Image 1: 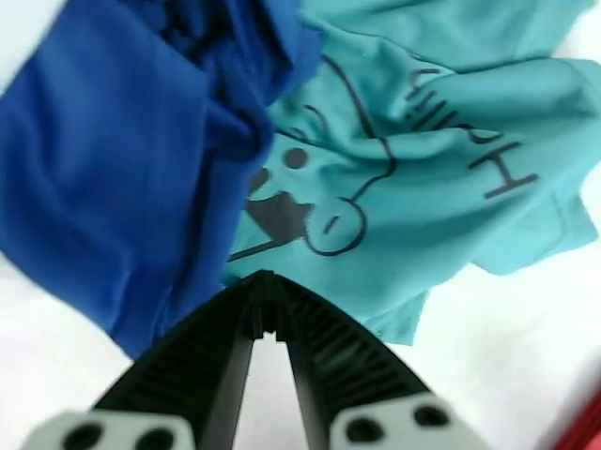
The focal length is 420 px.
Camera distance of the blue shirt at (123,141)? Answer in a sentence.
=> The distance between the lens and the blue shirt at (123,141) is 15 centimeters.
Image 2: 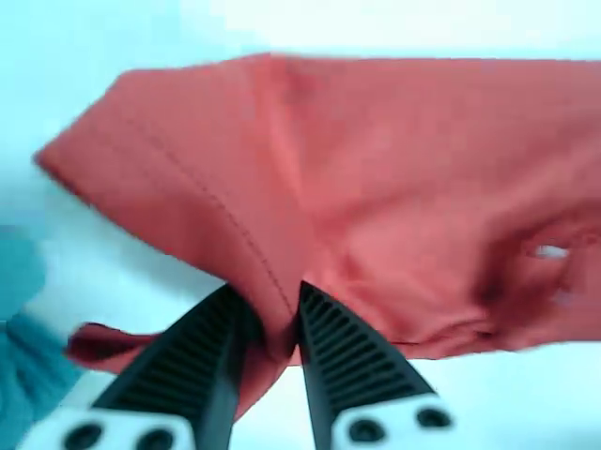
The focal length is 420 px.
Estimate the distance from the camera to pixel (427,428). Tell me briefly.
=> The distance between the lens and pixel (427,428) is 8 centimeters.
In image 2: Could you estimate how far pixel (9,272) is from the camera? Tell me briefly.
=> Pixel (9,272) lies at roughly 17 centimeters from the camera.
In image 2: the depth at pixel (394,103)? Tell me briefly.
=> In camera coordinates, pixel (394,103) has a depth of 16 centimeters.
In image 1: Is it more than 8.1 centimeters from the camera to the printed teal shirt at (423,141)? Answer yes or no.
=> Yes.
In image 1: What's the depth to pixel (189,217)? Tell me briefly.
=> The camera's distance to pixel (189,217) comes out to 16 centimeters.
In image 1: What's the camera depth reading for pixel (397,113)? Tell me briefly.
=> The distance from the camera to pixel (397,113) is 18 centimeters.
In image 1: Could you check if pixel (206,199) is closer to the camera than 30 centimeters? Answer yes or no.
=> Yes.
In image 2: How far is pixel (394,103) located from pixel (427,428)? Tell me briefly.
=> The distance of pixel (394,103) from pixel (427,428) is about 12 centimeters.
